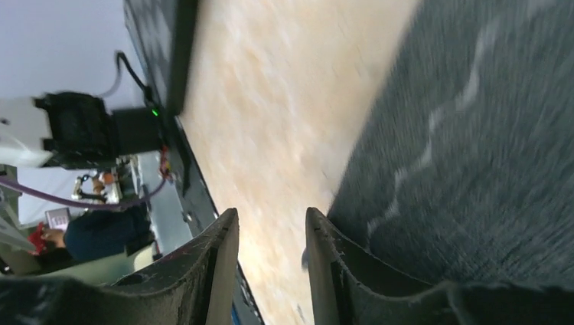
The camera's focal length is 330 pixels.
Input: From the camera, how far is point (82, 6)? Round it. Say it as you would aloud.
Output: Twenty-two inches
Input: Compute the depth of point (396, 160) in camera coordinates. Round it. Say it as you would aloud.
Output: Five inches
Input: Which one's further back, point (301, 47) or point (214, 229)?
Output: Point (301, 47)
Input: how far apart point (396, 160) and point (461, 116)
Round it. Say it as you would aloud.
Output: One inch
Input: Depth reading at point (461, 116)? Round it. Say it as you would aloud.
Output: Four inches
